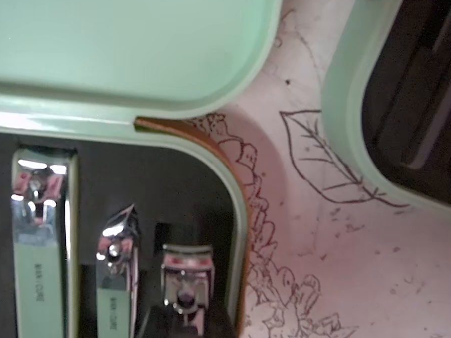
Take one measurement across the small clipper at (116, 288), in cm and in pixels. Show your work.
True size ≈ 1.2 cm
Edge pixels: (96, 288), (136, 289)
Apparent size = √((136 − 96)² + (289 − 288)²) = 40 px
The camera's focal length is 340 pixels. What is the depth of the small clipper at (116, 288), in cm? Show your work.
Distance = focal length × true size / apparent size = 340 × 1.2 / 40 = 10.2 cm
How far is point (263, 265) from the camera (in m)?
0.116
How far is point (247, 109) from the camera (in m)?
0.106
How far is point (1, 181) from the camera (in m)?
0.097
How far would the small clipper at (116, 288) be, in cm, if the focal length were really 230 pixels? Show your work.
Distance = focal length × true size / apparent size = 230 × 1.2 / 40 = 6.9 cm
